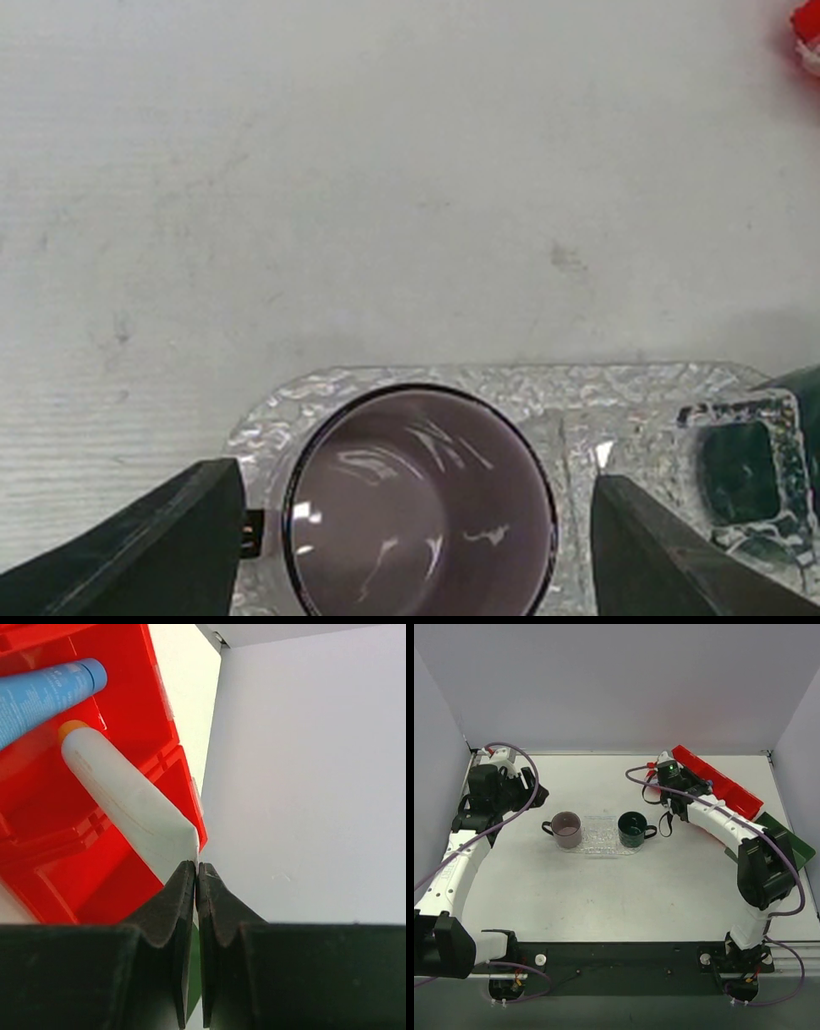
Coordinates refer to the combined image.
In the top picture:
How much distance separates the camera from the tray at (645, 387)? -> 431 mm
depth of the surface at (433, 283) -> 411 mm
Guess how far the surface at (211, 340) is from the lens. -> 373 mm
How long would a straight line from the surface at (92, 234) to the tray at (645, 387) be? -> 241 mm
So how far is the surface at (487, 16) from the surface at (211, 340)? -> 199 mm
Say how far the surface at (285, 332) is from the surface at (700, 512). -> 199 mm
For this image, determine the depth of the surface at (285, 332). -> 384 mm
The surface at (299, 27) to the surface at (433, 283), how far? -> 121 mm
